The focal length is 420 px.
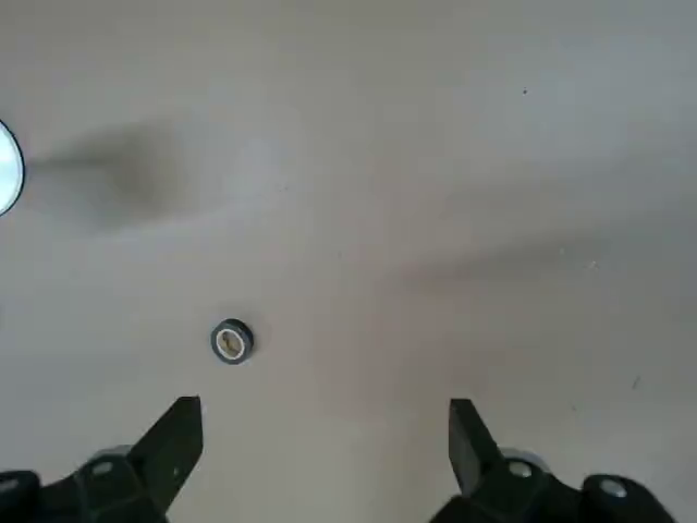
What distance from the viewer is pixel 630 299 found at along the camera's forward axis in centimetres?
52.2

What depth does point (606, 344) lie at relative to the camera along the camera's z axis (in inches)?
21.02

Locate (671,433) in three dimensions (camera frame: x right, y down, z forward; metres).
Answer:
(0.425, 0.219, 0.555)

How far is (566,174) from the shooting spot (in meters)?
0.495

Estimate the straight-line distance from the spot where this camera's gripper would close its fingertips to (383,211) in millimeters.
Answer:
376

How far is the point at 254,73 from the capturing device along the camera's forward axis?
48.3 centimetres

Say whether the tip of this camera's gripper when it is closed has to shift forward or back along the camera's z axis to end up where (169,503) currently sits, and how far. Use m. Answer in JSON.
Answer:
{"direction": "back", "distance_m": 0.038}

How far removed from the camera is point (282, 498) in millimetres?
590

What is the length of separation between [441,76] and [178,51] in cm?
30.3

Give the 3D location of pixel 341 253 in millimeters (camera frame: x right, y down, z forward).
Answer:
(-11, -18, 521)

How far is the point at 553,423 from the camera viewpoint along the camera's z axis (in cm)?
55.7

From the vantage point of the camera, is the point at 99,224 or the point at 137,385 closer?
the point at 99,224

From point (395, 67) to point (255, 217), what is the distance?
0.239 m

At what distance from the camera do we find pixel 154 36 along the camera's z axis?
478 millimetres

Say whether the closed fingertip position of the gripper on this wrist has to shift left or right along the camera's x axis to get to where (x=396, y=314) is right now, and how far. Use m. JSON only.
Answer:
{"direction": "right", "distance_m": 0.067}

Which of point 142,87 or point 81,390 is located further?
point 81,390

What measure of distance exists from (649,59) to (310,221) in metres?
0.424

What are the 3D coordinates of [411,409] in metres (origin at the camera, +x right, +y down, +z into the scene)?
(0.080, 0.187, 0.558)

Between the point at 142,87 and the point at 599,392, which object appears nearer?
the point at 142,87

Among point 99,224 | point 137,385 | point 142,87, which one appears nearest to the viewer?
point 142,87

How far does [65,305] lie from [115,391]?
5.18 inches

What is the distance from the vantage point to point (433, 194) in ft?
1.655

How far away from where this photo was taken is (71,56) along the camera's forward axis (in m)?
0.485

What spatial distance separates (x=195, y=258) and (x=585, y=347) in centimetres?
50.6

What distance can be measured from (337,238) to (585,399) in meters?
0.387

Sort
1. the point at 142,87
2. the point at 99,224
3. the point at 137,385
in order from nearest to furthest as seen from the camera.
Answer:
the point at 142,87
the point at 99,224
the point at 137,385

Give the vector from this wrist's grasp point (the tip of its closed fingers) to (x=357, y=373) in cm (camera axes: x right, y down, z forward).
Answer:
(1.8, 8.7, 39.4)
